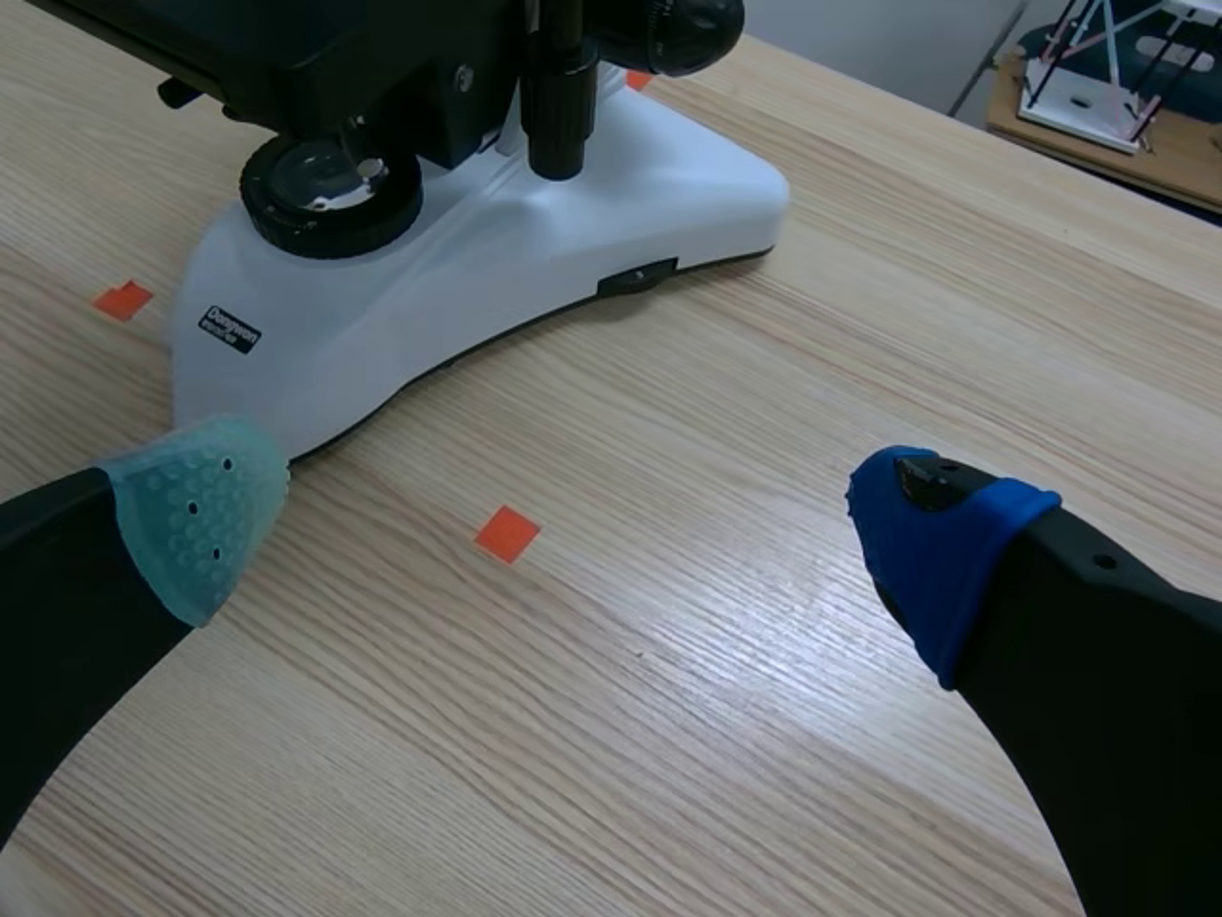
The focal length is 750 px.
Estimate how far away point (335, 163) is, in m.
0.278
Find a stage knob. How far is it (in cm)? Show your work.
Location: (556, 86)
Opposite edges: (519, 87), (593, 92)
Size in pixels = √((593 - 519)² + (92 - 87)²) = 74 px
Physical size ≈ 2.6 cm
Distance = focal length · physical size / size in pixels = 750 · 2.6 / 74 = 26.4 cm
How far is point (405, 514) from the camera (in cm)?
30.1
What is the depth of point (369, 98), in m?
0.170
